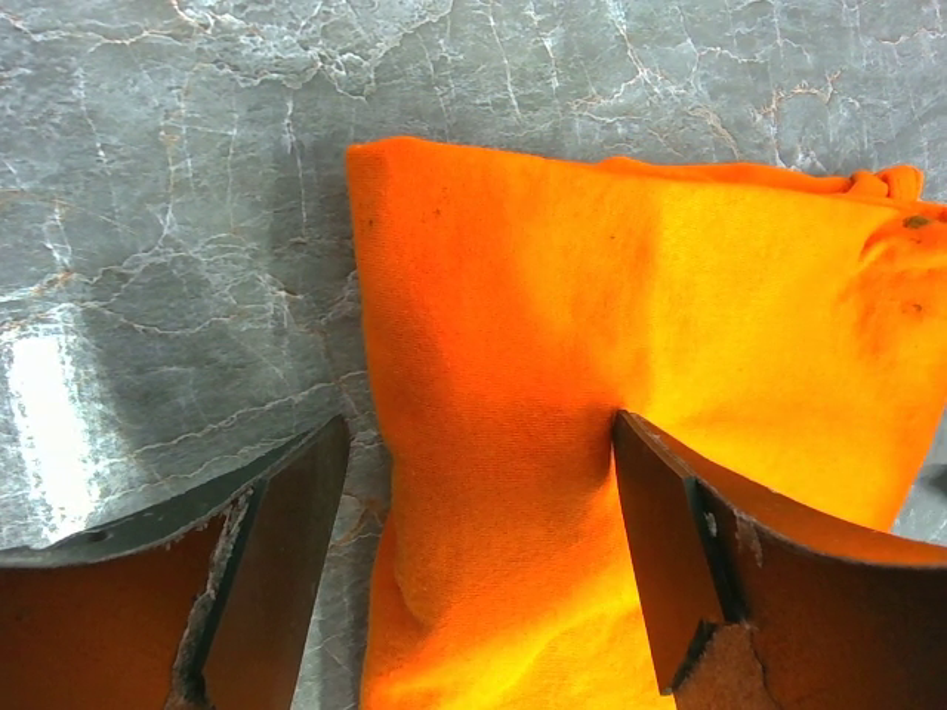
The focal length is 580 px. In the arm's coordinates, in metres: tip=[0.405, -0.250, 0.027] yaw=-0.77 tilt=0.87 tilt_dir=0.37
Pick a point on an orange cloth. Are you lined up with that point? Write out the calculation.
Orange cloth: at (755, 306)
Where the gripper would land, going straight down: (475, 430)
Error right in the picture ≈ 0.087 m
Error up in the picture ≈ 0.030 m
Picture right, in the arm's axes = (cos(yaw), sin(yaw)) = (cos(-0.77), sin(-0.77)) = (0.718, -0.696)
Picture up, in the arm's axes = (-sin(yaw), cos(yaw)) = (0.696, 0.718)
Move = error right × picture right + error up × picture up = 0.087 × (0.718, -0.696) + 0.030 × (0.696, 0.718) = (0.083, -0.039) m
New position = tip + move = (0.405, -0.250) + (0.083, -0.039) = (0.488, -0.289) m
Length of the move = √(0.083² + (-0.039)²) = 0.092 m
Lined up (within 0.02 m)? 0.092 ≥ 0.02, so no
